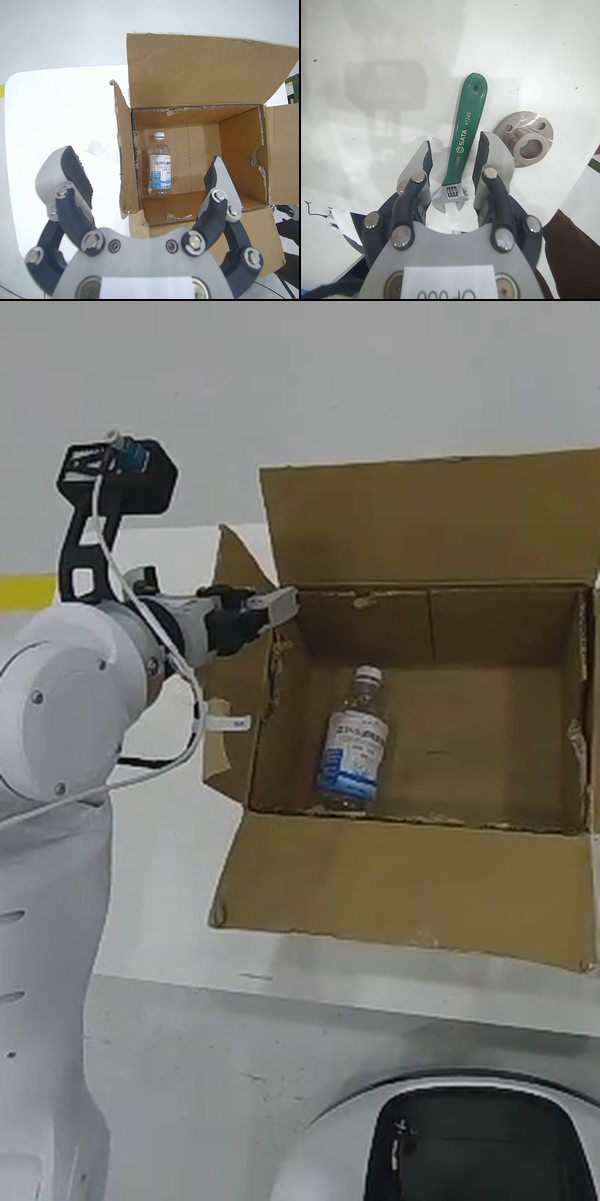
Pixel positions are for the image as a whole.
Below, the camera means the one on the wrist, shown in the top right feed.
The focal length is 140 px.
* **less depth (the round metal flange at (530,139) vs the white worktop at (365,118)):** The round metal flange.
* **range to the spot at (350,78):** 4.7 inches.
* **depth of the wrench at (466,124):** 4.8 inches.
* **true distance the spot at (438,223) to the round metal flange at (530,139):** 6.5 inches.
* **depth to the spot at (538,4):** 3.3 inches.
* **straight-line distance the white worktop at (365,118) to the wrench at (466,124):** 4.0 inches.
